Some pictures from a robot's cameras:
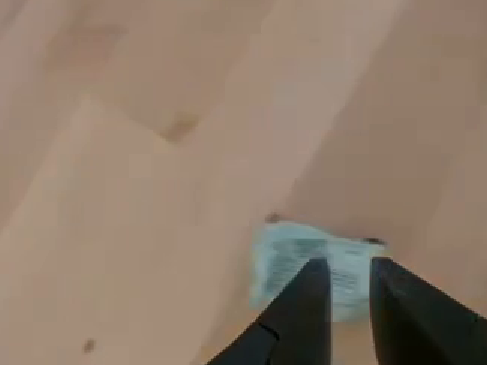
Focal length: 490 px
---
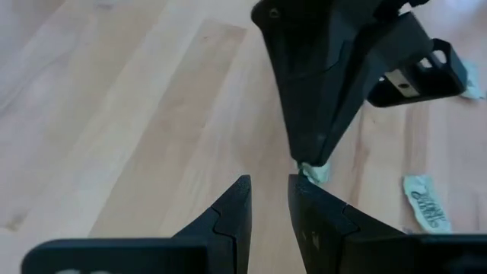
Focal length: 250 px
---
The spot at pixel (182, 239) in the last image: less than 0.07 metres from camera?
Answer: Yes
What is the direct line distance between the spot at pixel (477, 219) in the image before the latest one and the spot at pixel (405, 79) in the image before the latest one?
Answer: 0.06 metres
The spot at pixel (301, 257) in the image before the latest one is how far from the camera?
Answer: 0.17 metres
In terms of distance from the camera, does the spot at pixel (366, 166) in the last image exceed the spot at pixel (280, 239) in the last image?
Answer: Yes
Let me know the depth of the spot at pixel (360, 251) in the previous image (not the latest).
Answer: 0.17 metres
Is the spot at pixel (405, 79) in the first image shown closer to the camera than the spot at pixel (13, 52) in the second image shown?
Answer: Yes
